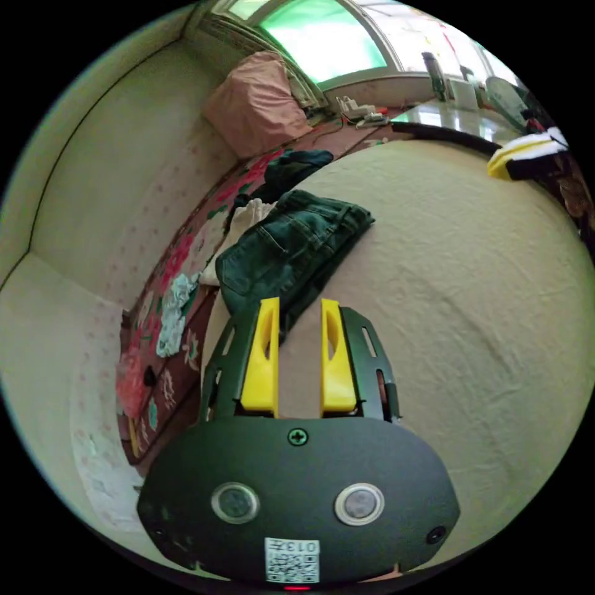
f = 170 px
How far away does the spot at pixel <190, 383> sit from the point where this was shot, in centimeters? roughly 62.1 cm
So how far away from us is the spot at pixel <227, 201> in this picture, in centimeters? roughly 130.1 cm
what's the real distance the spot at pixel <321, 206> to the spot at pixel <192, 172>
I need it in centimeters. roughly 266.3 cm
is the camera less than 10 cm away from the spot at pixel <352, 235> no
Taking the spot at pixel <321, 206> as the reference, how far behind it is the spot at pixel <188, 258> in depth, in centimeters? roughly 88.3 cm
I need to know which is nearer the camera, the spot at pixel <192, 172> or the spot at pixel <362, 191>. the spot at pixel <362, 191>
